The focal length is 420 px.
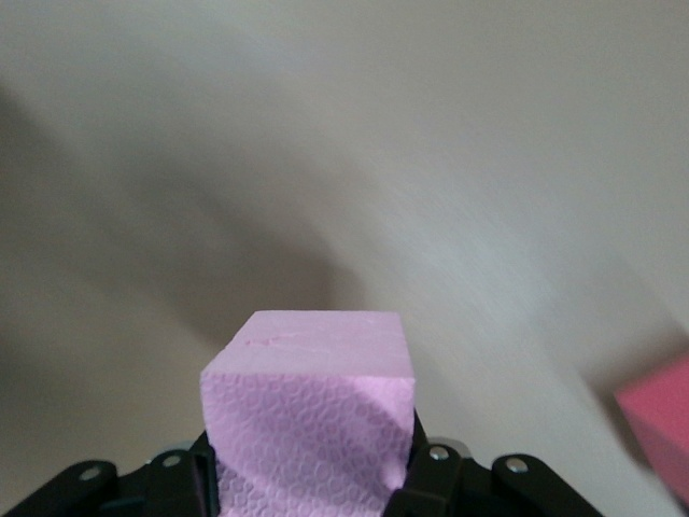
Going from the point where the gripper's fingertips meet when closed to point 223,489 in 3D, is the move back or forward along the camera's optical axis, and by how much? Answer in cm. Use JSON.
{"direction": "back", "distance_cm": 4.7}

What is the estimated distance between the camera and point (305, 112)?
0.219 metres

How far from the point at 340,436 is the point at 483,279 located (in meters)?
0.147

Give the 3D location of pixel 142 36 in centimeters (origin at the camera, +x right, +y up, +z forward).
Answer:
(-10.6, 11.6, 21.4)

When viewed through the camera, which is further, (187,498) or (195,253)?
(195,253)

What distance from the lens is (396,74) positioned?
0.709 feet

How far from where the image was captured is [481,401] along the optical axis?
242 millimetres

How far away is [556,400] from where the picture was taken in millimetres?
241

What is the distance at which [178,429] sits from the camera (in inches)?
9.67

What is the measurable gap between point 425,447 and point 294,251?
0.137m

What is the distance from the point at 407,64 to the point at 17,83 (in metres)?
0.206

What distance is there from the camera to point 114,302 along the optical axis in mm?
235

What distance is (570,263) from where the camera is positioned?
23.0 centimetres

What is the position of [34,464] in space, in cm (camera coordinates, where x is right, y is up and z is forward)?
(-18.9, -12.4, 25.0)

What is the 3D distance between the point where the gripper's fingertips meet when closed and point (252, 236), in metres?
0.106

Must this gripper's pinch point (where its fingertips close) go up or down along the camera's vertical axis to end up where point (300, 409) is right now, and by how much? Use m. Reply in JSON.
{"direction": "up", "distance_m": 0.020}

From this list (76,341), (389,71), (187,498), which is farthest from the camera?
(76,341)

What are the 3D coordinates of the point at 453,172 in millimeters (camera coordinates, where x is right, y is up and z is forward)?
(57, 47, 223)

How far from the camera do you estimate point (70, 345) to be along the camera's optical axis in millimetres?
239

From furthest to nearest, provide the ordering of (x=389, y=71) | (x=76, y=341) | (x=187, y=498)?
(x=76, y=341), (x=389, y=71), (x=187, y=498)

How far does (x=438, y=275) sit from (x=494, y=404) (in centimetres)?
8.4

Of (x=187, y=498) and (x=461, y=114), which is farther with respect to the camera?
(x=461, y=114)

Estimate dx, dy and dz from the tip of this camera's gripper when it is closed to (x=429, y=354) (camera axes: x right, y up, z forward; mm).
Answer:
(57, 6, 74)

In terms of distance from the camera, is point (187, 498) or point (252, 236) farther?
point (252, 236)

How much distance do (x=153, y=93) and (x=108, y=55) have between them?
0.030m

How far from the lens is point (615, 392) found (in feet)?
0.787

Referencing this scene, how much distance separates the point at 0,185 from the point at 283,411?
0.732 ft
